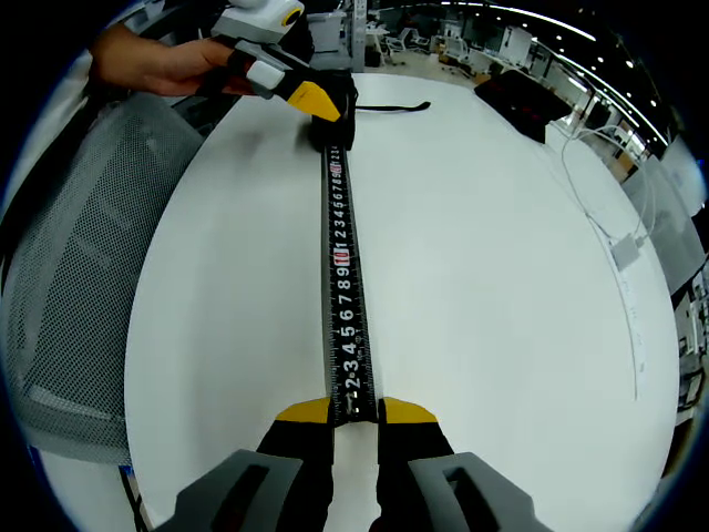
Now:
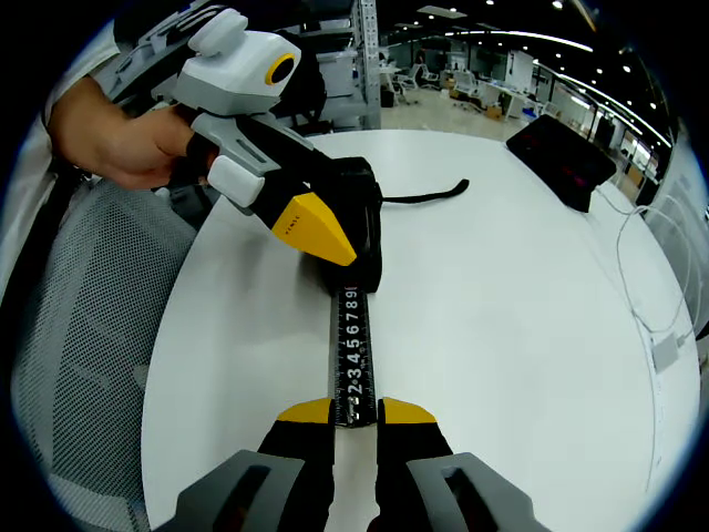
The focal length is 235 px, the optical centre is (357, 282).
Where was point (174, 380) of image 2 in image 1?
[180, 228]
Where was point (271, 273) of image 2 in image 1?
[272, 149]
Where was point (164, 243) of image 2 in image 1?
[176, 148]
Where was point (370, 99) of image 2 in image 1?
[355, 54]
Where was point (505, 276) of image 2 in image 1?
[455, 156]
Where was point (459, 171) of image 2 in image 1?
[425, 100]
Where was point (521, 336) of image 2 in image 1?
[468, 189]
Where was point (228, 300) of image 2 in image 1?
[236, 168]
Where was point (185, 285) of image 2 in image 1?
[196, 169]
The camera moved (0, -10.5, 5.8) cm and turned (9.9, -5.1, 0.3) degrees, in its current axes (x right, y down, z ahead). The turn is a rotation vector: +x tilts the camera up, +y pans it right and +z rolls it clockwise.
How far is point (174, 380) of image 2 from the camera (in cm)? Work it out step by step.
Same point in image 1: (180, 228)
Lens distortion: too large to triangulate
Depth ≈ 14.4 cm
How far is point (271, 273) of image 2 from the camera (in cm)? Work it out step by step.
Same point in image 1: (272, 149)
Lens distortion: too large to triangulate
Depth ≈ 20.4 cm
